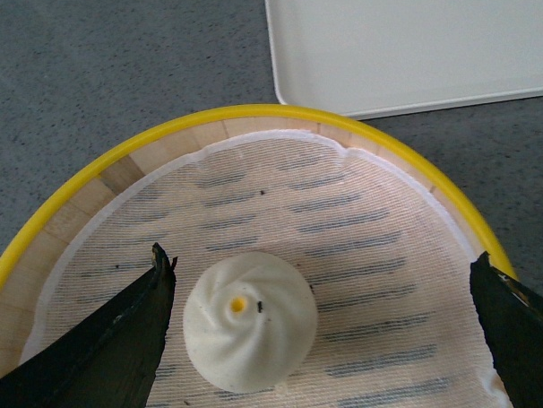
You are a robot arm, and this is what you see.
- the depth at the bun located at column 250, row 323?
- ~13.3 centimeters
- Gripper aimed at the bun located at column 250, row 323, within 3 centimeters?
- no
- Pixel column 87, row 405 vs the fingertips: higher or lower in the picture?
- lower
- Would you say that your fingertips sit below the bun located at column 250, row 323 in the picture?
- no
